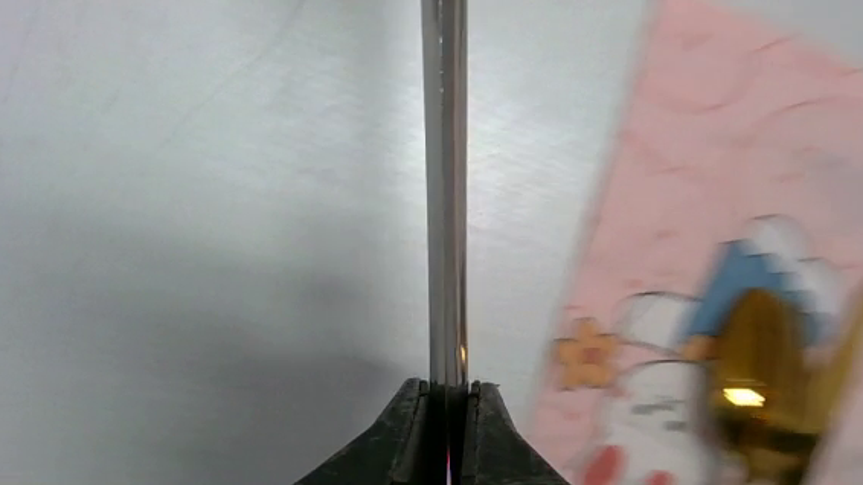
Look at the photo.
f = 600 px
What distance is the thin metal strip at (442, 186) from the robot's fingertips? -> 6.9 centimeters
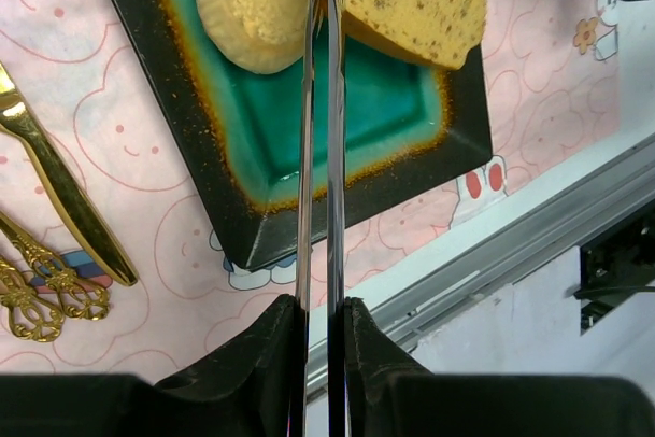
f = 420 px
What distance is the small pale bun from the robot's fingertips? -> 13.8 centimeters
